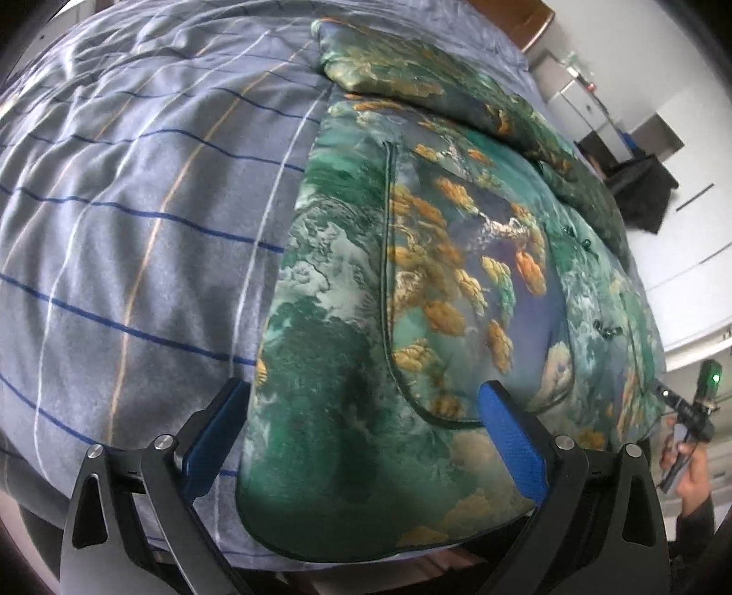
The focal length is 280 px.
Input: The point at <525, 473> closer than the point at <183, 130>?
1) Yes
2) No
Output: 1)
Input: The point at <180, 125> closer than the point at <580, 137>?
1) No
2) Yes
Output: 2)
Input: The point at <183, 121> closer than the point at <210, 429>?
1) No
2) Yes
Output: 1)
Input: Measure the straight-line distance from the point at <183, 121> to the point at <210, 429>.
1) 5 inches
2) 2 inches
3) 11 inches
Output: 1)
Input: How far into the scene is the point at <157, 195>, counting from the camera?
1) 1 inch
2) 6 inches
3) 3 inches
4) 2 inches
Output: 3)
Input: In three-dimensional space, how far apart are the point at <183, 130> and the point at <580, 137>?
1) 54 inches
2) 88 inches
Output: 2)
